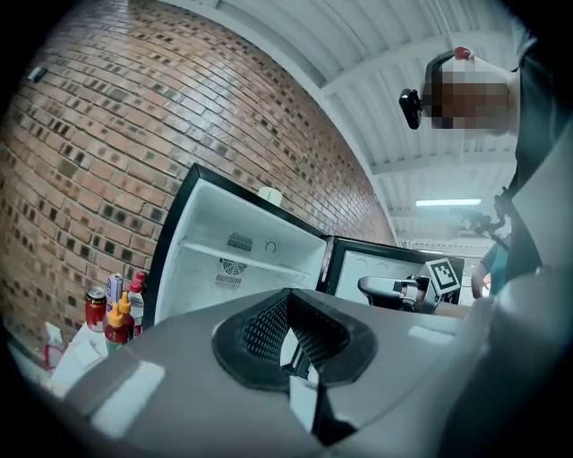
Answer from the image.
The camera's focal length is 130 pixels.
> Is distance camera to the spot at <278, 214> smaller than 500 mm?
yes
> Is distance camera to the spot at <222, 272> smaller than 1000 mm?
yes
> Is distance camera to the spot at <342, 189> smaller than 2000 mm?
yes
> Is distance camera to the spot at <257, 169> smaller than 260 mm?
no
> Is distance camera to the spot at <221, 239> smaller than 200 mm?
no
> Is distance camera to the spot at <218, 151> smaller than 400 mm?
no
